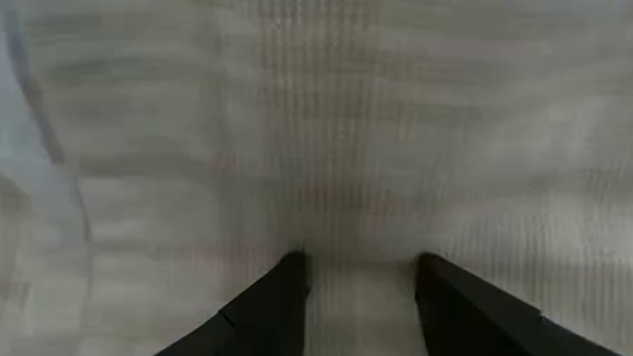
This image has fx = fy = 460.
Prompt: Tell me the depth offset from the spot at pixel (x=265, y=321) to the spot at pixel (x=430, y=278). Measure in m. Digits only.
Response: 0.024

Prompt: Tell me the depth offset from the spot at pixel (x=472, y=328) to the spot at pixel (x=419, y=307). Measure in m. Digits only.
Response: 0.029

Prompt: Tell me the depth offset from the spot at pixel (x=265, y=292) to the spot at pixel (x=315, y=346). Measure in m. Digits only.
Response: 0.022

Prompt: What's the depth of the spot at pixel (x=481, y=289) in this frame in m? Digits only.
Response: 0.083

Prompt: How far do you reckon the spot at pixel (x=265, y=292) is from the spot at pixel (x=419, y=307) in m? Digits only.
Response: 0.041

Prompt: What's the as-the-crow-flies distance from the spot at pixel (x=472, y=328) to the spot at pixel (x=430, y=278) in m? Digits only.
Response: 0.020

